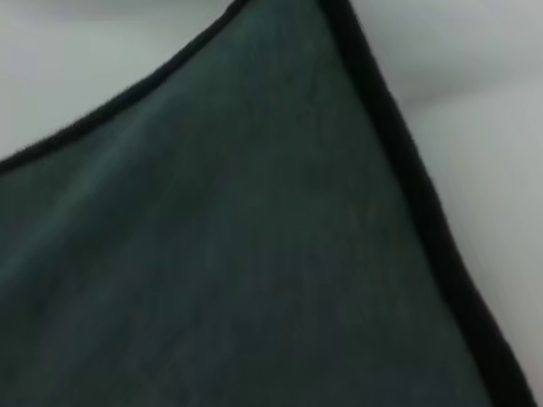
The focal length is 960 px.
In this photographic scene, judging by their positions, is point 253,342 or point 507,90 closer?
point 253,342

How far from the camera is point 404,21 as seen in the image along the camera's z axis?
1.327ft

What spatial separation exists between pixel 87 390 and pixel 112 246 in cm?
5.1

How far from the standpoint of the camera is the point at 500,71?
15.07 inches

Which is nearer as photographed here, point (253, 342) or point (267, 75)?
point (253, 342)

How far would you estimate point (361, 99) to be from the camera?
36.2cm

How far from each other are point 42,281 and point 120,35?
0.436 ft

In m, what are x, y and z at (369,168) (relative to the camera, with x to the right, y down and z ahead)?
(0.034, -0.012, 0.338)

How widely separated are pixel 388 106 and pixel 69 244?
0.131 m

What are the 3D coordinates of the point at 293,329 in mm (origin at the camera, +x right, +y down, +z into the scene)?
(7, 38, 292)

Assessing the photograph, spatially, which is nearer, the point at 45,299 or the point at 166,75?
the point at 45,299

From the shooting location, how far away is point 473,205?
0.334 m

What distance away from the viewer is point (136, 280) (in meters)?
0.305

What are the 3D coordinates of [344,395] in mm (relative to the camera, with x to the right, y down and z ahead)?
(21, 55, 277)

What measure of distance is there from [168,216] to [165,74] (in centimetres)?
7.8

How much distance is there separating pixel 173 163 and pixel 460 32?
0.141m

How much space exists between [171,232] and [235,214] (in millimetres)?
22

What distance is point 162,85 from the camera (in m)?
0.369

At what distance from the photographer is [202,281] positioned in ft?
0.999

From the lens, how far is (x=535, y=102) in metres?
0.370

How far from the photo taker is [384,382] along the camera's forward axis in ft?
0.915
